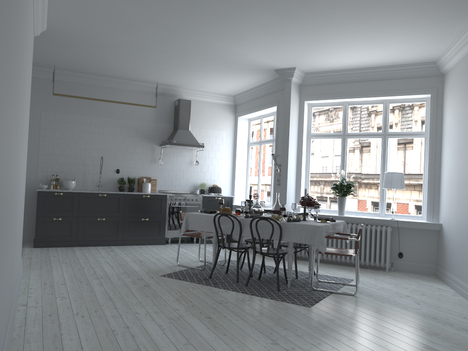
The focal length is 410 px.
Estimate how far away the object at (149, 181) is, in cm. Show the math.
Endpoints: (137, 184), (156, 184)
Physical span ≈ 41.5 cm
Span in pixels = 156 - 137 = 19 px
Depth = focal length · physical span / span in pixels = 410 · 41.5 / 19 = 895.5 cm
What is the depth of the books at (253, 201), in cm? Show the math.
Endpoints: (245, 200), (260, 202)
Physical span ≈ 31.9 cm
Span in pixels = √((260 - 245)² + (202 - 200)²) = 15 px
Depth = focal length · physical span / span in pixels = 410 · 31.9 / 15 = 871.9 cm
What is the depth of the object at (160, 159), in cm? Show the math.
Endpoints: (161, 147), (161, 165)
Physical span ≈ 37.4 cm
Span in pixels = 165 - 147 = 18 px
Depth = focal length · physical span / span in pixels = 410 · 37.4 / 18 = 851.9 cm
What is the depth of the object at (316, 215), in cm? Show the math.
Endpoints: (317, 205), (317, 221)
Physical span ≈ 22.3 cm
Span in pixels = 221 - 205 = 16 px
Depth = focal length · physical span / span in pixels = 410 · 22.3 / 16 = 571.4 cm
